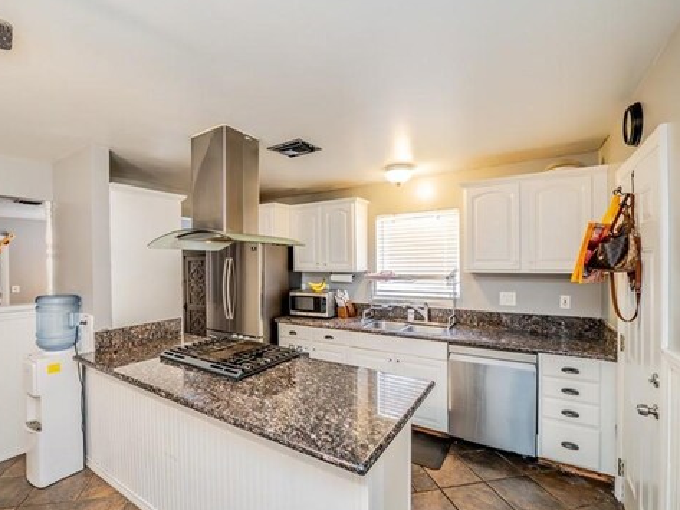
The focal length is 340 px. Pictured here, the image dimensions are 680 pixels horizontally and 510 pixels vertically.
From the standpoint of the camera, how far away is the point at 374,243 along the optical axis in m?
3.96

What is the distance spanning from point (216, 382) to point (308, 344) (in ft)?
6.34

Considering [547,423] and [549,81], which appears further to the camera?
[547,423]

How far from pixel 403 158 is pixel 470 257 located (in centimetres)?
109

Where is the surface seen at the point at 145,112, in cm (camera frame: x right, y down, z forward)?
(-118, -86, 202)

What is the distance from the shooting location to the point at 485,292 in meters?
3.33

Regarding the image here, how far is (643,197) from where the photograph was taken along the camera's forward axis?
1689 mm

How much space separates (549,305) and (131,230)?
3.65 m

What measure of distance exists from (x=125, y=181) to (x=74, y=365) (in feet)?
6.49

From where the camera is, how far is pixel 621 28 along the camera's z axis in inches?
56.0

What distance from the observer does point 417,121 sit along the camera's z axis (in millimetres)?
2264

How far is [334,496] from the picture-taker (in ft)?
3.99

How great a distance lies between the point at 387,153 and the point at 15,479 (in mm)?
3773

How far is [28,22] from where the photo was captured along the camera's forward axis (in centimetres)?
125

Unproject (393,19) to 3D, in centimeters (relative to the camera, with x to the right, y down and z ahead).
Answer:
(19, -88, 131)

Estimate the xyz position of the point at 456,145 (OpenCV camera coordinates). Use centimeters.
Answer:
(91, -86, 275)

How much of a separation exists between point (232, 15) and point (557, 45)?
4.43ft

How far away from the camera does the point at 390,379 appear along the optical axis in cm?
183

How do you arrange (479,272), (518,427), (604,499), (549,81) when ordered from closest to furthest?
(549,81), (604,499), (518,427), (479,272)

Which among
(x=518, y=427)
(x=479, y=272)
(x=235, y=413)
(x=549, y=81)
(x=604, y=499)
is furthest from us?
(x=479, y=272)

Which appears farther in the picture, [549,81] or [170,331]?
[170,331]

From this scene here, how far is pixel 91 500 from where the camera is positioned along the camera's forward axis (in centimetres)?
205

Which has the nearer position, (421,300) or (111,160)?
(111,160)
